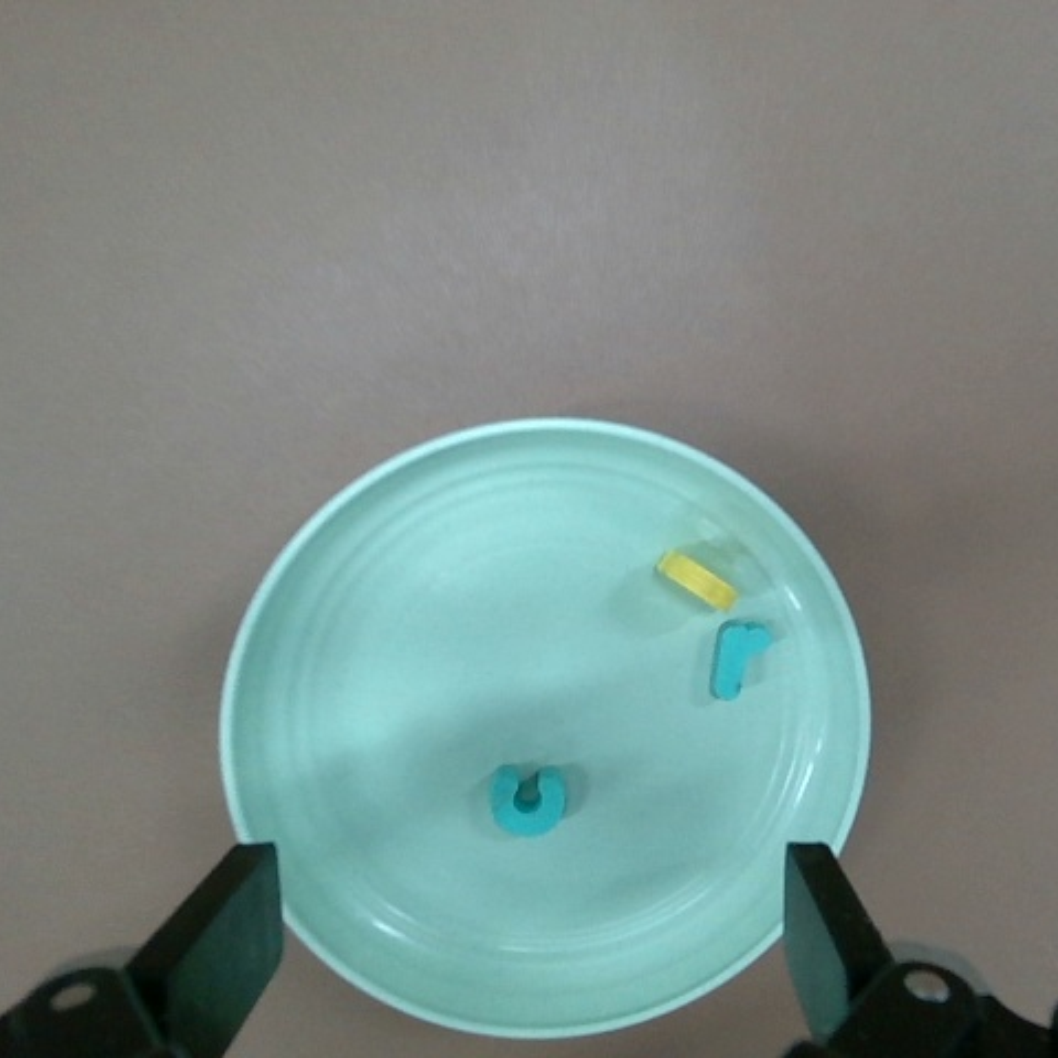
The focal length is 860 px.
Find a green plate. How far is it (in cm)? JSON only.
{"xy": [472, 618], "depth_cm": 27.4}
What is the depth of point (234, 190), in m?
0.25
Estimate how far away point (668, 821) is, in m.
0.29
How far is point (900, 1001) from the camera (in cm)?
10.1
